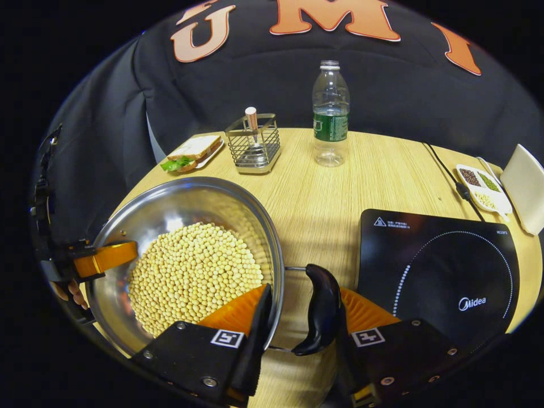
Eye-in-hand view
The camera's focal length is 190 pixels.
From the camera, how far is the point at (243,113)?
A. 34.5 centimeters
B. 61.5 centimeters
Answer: B
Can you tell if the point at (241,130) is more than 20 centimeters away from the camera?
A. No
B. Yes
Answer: B
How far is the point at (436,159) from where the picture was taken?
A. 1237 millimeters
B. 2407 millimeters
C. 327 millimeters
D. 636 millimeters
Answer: C
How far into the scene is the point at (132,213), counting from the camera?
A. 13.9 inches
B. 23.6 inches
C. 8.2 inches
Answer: C
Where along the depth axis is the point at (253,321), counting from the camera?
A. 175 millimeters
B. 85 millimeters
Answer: B
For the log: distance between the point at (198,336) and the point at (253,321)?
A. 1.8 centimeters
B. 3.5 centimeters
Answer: B
